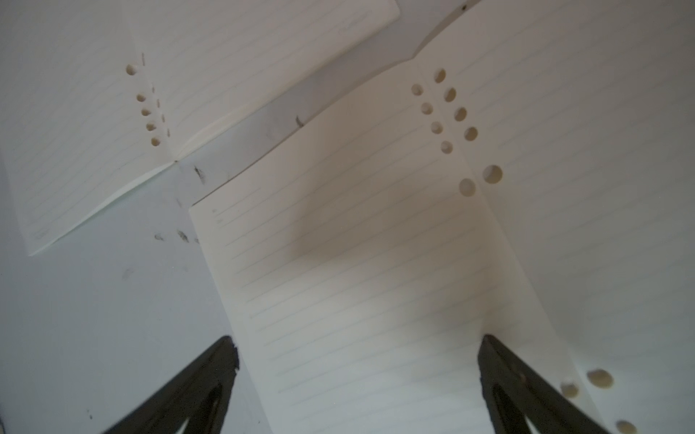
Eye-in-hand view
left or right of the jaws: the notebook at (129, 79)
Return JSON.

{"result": "left"}

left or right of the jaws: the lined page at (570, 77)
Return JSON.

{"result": "right"}

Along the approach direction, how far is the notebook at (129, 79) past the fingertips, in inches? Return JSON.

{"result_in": 4.5}

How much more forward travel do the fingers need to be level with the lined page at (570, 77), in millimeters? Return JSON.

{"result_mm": 56}

